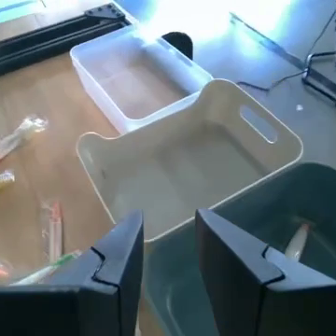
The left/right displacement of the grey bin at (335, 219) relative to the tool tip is 0.171m to the right.
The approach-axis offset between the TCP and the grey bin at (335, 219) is 0.157m.
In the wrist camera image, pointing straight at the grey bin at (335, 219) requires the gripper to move down.
